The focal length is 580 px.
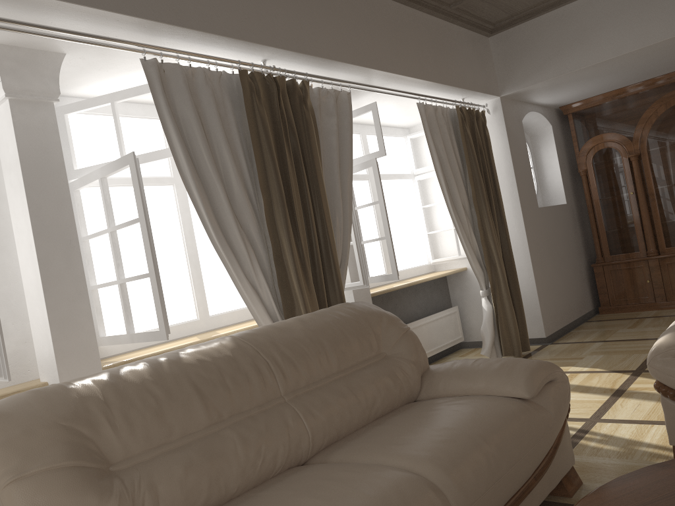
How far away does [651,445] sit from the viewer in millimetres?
2688

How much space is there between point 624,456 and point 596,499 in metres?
1.35

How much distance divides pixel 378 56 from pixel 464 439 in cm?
280

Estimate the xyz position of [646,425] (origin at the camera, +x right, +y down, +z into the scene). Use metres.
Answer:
(1.56, 0.87, 2.94)

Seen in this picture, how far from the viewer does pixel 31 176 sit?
263cm

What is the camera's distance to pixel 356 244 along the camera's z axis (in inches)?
159

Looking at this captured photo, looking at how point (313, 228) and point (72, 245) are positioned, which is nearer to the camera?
point (72, 245)

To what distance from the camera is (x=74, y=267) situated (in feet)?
8.90

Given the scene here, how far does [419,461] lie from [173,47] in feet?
7.51

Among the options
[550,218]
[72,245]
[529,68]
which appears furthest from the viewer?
[550,218]

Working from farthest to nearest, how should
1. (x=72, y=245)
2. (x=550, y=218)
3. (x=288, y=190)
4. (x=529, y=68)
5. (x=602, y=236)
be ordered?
(x=602, y=236) > (x=550, y=218) > (x=529, y=68) > (x=288, y=190) > (x=72, y=245)

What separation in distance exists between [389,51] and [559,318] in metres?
3.12

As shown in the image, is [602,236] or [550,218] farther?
[602,236]

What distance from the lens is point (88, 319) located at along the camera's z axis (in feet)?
8.95

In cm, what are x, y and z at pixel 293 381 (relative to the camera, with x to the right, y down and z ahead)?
(-16, 46, 210)

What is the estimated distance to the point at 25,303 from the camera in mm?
2874

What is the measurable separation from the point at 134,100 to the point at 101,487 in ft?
8.86

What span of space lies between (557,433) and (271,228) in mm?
1692

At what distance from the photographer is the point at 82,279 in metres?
2.73

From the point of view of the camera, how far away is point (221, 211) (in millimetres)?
2970

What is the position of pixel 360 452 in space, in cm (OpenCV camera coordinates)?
(8, 65, 191)

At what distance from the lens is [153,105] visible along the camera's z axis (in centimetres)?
374

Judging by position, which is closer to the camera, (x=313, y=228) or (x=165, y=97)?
(x=165, y=97)
